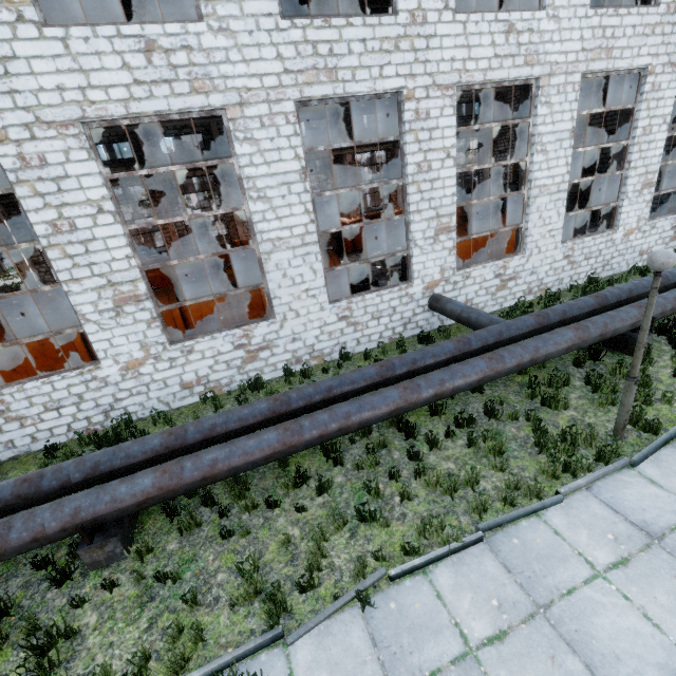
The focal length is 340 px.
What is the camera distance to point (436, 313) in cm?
1149

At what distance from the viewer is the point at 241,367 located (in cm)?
980

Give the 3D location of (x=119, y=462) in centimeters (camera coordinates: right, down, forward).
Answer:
(-390, 222, 604)

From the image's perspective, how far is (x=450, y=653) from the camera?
3883 mm

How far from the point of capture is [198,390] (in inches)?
378

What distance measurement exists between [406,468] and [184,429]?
4266 millimetres

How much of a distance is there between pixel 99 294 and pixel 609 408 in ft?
38.0

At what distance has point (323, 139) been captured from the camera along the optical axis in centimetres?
2519

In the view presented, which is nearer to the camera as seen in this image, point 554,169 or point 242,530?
point 242,530

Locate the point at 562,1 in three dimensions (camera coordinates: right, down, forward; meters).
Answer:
(6.15, -9.21, 9.26)

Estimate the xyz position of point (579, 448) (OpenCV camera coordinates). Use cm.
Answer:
(432, 198, 605)

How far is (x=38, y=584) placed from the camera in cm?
539

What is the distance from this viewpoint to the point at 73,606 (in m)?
4.89

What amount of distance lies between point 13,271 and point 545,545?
73.4m

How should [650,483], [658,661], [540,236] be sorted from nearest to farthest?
[658,661]
[650,483]
[540,236]

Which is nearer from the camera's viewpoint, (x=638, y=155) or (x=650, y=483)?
(x=650, y=483)

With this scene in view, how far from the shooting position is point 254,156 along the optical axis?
317 inches

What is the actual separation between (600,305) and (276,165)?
9148mm

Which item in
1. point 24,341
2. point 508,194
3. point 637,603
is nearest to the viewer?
point 637,603

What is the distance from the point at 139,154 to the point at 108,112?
18.5 metres

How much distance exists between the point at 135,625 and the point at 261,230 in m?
7.88

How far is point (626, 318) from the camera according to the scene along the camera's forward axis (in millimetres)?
7934
